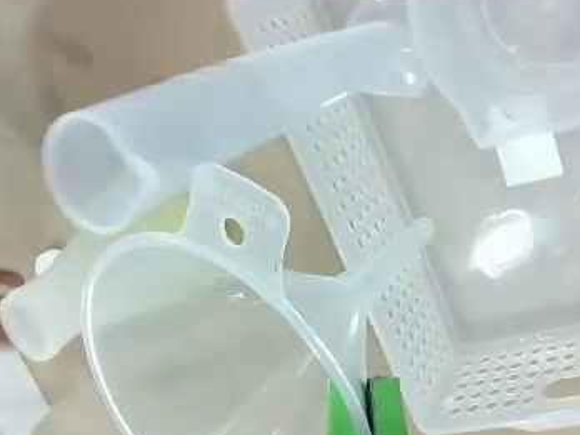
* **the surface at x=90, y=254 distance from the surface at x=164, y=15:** 17.6 cm
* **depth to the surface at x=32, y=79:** 49.9 cm
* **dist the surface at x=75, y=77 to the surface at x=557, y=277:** 39.9 cm
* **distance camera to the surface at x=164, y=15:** 41.6 cm
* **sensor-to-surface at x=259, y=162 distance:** 43.0 cm
